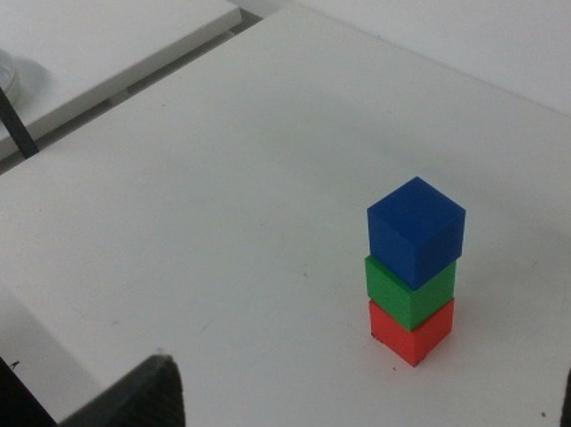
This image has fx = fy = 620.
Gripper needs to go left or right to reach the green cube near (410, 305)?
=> Right.
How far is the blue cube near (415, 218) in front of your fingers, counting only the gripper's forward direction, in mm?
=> The blue cube near (415, 218) is 312 millimeters ahead.
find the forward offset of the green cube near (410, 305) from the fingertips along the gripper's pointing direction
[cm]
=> 31.8 centimeters more.
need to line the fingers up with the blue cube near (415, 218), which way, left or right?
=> Confirmed: right.
